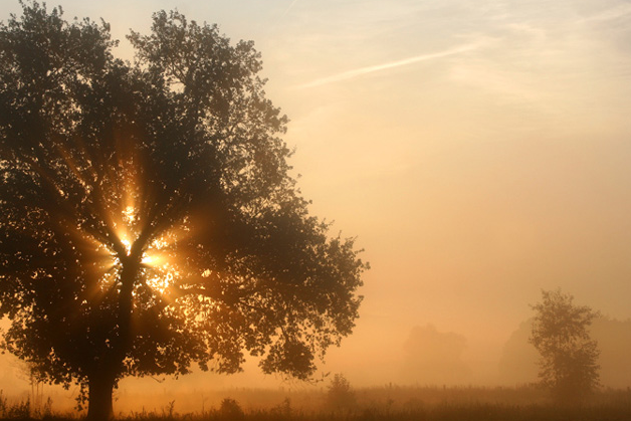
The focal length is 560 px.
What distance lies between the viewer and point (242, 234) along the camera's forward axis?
79.7ft

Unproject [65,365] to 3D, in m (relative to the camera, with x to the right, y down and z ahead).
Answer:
(-10.20, 6.32, 22.66)

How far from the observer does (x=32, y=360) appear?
24532 millimetres

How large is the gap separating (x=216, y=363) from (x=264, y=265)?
5655 millimetres

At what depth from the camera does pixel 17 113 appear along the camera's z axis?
71.9 ft

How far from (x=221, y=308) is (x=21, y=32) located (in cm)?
1466

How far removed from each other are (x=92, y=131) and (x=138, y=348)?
926 centimetres

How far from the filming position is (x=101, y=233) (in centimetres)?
2325

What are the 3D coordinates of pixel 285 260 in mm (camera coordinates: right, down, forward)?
(-1310, 2202, 24637)

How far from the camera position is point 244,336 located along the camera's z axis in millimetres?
25905

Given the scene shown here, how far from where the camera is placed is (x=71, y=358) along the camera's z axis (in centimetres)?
2211

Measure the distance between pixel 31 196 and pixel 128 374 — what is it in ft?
28.0

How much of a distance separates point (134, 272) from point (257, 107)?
9.74 metres

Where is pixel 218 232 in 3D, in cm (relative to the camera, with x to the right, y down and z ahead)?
(-419, 95, 2413)

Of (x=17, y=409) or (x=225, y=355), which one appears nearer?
(x=17, y=409)

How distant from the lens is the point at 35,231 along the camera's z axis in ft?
74.2

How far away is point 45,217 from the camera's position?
22405 millimetres

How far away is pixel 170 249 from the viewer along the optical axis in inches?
970

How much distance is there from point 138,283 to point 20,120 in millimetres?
8254
